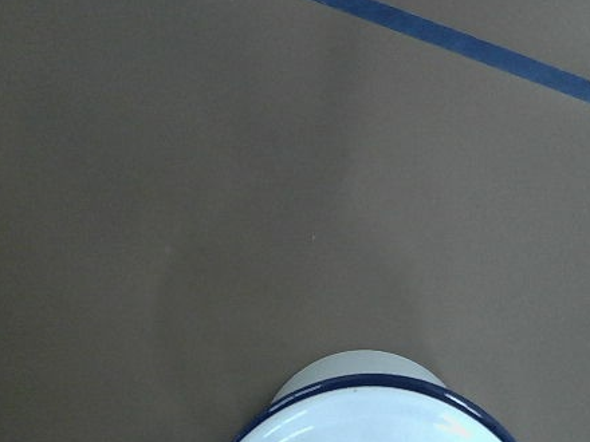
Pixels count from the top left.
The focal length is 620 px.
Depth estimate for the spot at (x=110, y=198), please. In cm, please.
29.2 cm.
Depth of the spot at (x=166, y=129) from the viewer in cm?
29.2 cm.
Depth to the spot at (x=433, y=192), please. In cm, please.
28.3 cm.
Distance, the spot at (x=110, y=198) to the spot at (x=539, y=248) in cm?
19.8 cm.
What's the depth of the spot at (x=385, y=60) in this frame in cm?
28.8 cm.
